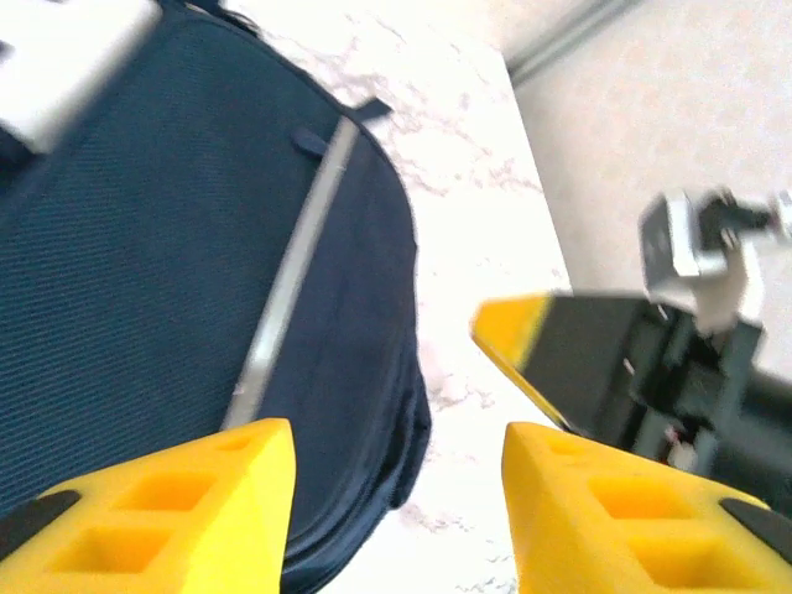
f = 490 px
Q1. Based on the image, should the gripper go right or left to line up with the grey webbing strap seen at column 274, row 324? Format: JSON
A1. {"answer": "left"}

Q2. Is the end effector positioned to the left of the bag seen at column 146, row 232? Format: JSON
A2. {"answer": false}

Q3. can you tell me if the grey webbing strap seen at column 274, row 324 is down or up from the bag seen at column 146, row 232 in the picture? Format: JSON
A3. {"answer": "down"}

